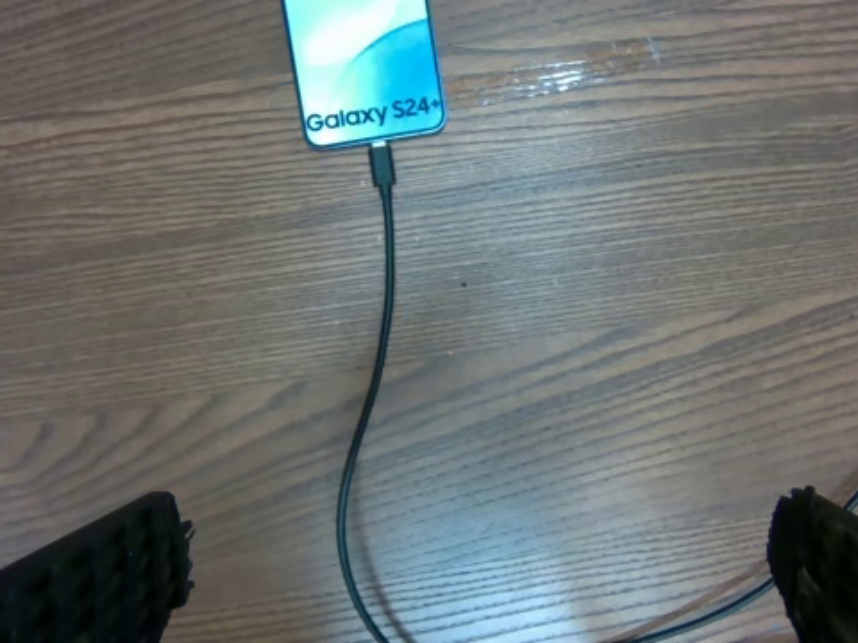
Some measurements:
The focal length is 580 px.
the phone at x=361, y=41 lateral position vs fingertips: 5.4 cm to the left
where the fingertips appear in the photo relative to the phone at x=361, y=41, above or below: below
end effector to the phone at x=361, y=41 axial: 26.0 cm
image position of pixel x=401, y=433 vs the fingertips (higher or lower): higher
